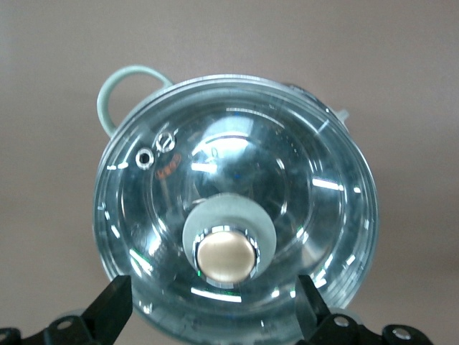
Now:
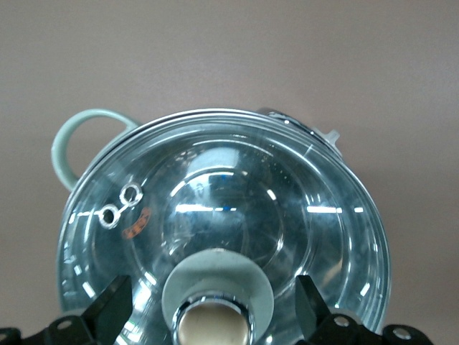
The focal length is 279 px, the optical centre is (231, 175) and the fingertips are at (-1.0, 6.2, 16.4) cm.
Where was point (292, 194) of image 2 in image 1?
[299, 166]
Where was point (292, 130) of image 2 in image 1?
[309, 102]
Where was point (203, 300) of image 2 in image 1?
[220, 229]
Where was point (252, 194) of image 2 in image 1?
[263, 161]
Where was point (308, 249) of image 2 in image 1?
[308, 217]
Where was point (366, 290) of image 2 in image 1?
[351, 260]
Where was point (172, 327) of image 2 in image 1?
[192, 255]
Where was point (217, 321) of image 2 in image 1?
[230, 249]
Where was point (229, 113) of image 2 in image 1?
[255, 81]
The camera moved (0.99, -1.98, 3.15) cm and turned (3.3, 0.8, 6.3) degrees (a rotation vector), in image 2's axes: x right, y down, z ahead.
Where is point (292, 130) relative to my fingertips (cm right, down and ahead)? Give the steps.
In image 1: (309, 102)
Lens distortion: small
Without the rotation = (309, 102) rotated by (-3.3, -0.8, -6.3) degrees = (296, 111)
Shift in y = 111 − 130 = -19 px
Pixels from centre = 111 − 175 = -64 px
Depth = (focal length × move down − pixels from centre × move ahead) / shift = (279 × (-1.98) − (-64) × 3.15) / (-19) = (-552.42 − (-201.6)) / (-19) = -350.82 / (-19) = 18.5 cm
Right of the camera = (x − centre x) × depth / focal length = (292 − 231) × 18.5 / 279 = 4.0 cm
Down from the camera = (y − centre y) × depth / focal length = (130 − 175) × 18.5 / 279 = -3.0 cm
Offset = (right, down, depth) − fingertips = (4.0, -3.0, 18.5) − (-1.0, 6.2, 16.4) = (5.0, -9.2, 2.1) cm
Would the fingertips close on that exact spot? no
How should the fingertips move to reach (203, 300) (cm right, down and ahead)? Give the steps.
In image 1: (220, 229)
Lens distortion: small
Without the rotation = (220, 229) rotated by (-3.3, -0.8, -6.3) degrees = (223, 247)
Shift in y = 247 − 300 = -53 px
Pixels from centre = 247 − 175 = 72 px
Depth = (focal length × move down − pixels from centre × move ahead) / shift = (279 × (-1.98) − 72 × 3.15) / (-53) = (-552.42 − 226.8) / (-53) = -779.22 / (-53) = 14.7 cm
Right of the camera = (x − centre x) × depth / focal length = (203 − 231) × 14.7 / 279 = -1.5 cm
Down from the camera = (y − centre y) × depth / focal length = (300 − 175) × 14.7 / 279 = 6.6 cm
Offset = (right, down, depth) − fingertips = (-1.5, 6.6, 14.7) − (-1.0, 6.2, 16.4) = (-0.5, 0.4, -1.7) cm
Would the fingertips close on that exact spot? yes
